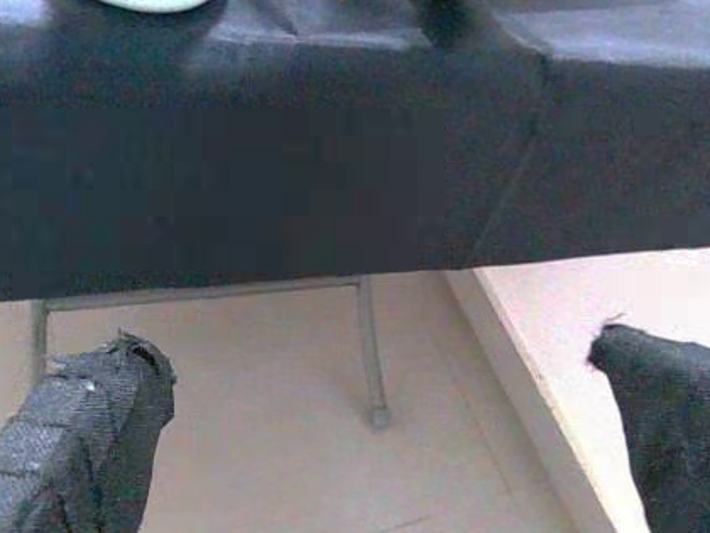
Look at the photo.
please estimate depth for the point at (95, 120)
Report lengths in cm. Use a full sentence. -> The camera sees the point at (95, 120) at a depth of 22.8 centimetres.
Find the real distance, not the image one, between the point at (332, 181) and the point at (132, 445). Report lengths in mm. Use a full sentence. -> The Euclidean distance from the point at (332, 181) to the point at (132, 445) measures 206 millimetres.
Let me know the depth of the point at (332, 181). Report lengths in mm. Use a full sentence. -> The distance from the camera to the point at (332, 181) is 281 millimetres.
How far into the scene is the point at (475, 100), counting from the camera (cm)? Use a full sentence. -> The point at (475, 100) is at a depth of 27.1 centimetres.
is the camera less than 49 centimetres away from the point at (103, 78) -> Yes
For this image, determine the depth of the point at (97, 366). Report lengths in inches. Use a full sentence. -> The distance between the lens and the point at (97, 366) is 3.3 inches.
